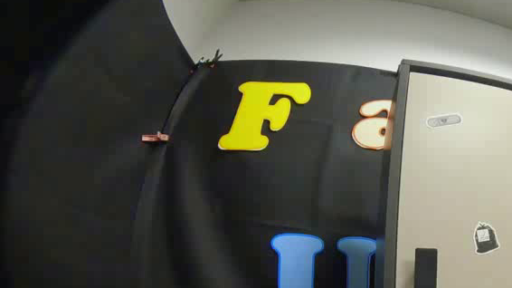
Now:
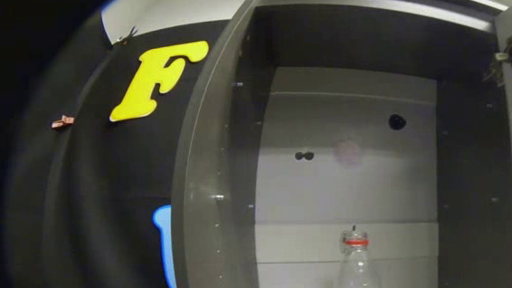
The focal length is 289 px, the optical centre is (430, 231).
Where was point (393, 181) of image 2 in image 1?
out of view
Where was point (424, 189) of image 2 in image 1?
out of view
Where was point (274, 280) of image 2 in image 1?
out of view
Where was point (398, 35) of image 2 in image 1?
out of view
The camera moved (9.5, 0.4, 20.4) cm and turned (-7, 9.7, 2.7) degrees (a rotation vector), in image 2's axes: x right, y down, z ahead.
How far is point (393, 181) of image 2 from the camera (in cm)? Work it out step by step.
In image 1: out of view, so can't triangulate
Estimated depth ≈ 55.9 cm
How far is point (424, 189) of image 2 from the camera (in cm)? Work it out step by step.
In image 1: out of view, so can't triangulate
Estimated depth ≈ 58.1 cm
